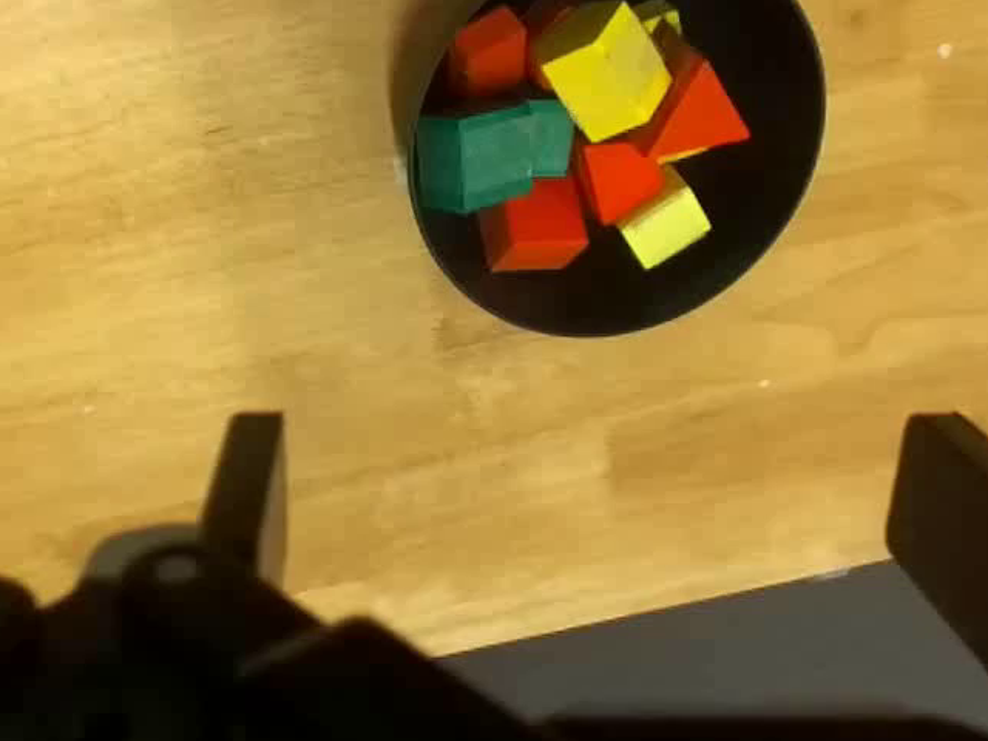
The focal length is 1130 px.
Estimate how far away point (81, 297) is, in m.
0.522
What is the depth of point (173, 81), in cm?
47.8
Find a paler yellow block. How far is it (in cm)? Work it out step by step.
Position in the image: (664, 223)
Edges: (625, 238), (693, 196)
Apparent span = sqrt((693 - 625)^2 + (238 - 196)^2) = 80 px
Real span ≈ 3.3 cm
Depth = focal length * real span / apparent span = 1130 * 3.3 / 80 = 46.6 cm
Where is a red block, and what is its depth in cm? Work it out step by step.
Position in the image: (537, 227)
Edges: (484, 238), (584, 218)
Apparent span = sqrt((584 - 484)^2 + (238 - 218)^2) = 102 px
Real span ≈ 4.5 cm
Depth = focal length * real span / apparent span = 1130 * 4.5 / 102 = 49.9 cm
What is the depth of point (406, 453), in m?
0.592
